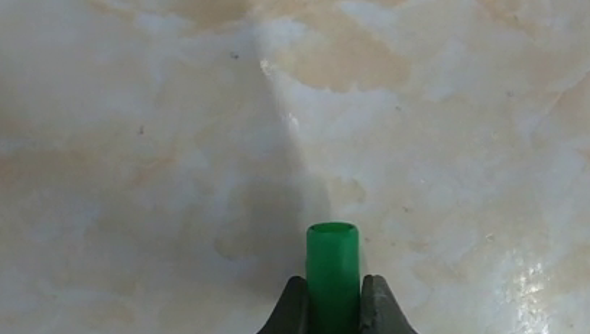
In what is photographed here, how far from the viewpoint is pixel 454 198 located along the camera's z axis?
0.494ft

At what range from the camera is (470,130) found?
0.145 meters

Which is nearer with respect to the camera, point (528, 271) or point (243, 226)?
point (243, 226)

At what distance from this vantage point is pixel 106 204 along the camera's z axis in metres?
0.132

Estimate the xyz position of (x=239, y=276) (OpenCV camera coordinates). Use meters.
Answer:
(-0.013, 0.026, 0.145)

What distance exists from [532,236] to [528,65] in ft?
0.153

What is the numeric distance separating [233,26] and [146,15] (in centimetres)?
1.6

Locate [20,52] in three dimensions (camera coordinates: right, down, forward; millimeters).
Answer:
(-49, -20, 118)

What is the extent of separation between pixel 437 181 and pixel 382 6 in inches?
1.72

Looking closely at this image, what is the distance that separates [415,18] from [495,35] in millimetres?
20

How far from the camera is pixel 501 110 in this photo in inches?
5.70

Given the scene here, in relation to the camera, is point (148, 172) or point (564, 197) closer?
point (148, 172)

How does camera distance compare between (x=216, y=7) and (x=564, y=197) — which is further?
(x=564, y=197)

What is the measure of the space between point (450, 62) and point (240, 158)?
0.050 m

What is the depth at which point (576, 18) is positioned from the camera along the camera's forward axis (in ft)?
0.459

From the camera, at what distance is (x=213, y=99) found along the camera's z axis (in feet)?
0.423

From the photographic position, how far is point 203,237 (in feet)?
0.458

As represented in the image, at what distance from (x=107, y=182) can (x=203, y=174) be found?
19 millimetres

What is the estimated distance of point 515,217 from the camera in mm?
157

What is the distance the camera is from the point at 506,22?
0.137 metres

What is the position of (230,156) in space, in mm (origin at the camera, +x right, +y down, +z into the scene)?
(-13, -2, 134)
